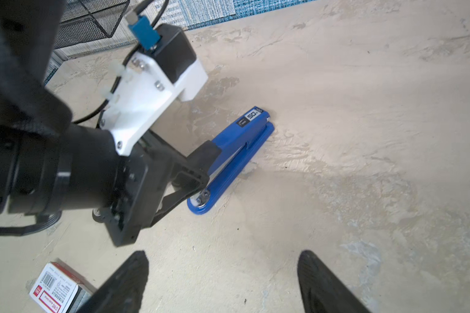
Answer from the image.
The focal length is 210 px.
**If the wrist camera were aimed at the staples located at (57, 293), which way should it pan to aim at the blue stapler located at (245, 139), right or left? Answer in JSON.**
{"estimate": "right"}

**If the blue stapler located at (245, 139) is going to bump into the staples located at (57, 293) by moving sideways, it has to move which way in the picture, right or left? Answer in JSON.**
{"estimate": "left"}

